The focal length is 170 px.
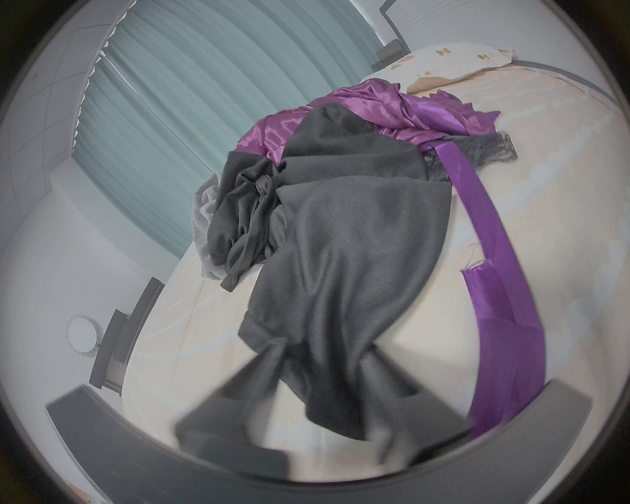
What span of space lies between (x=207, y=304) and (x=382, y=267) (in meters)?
0.255

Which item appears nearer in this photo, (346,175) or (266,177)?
(346,175)

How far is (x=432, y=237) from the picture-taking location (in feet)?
0.269

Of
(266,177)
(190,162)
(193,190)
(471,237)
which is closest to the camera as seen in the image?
(471,237)

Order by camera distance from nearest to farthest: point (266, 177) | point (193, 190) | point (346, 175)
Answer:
point (346, 175) → point (266, 177) → point (193, 190)

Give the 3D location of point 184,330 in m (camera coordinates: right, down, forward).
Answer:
(-0.225, 0.135, 0.234)

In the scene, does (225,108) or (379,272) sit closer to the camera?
(379,272)

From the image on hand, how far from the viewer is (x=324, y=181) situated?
13.6cm

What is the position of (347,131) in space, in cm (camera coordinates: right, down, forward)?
(3.5, -12.9, 15.7)

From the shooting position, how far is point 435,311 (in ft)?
0.222

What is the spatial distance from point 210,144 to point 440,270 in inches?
67.19

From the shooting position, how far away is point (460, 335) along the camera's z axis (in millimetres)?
54

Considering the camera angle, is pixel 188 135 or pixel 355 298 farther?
pixel 188 135

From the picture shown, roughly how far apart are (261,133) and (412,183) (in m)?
0.259

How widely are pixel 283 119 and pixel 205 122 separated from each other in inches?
55.75

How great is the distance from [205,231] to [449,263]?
28.3cm

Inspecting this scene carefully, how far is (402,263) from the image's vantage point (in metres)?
0.084

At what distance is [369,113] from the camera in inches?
6.19

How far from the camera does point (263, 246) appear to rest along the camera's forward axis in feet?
0.612

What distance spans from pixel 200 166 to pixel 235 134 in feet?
1.578

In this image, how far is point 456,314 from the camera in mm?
60

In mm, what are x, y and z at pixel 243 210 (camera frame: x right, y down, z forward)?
(-89, -52, 200)

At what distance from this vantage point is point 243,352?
0.125m
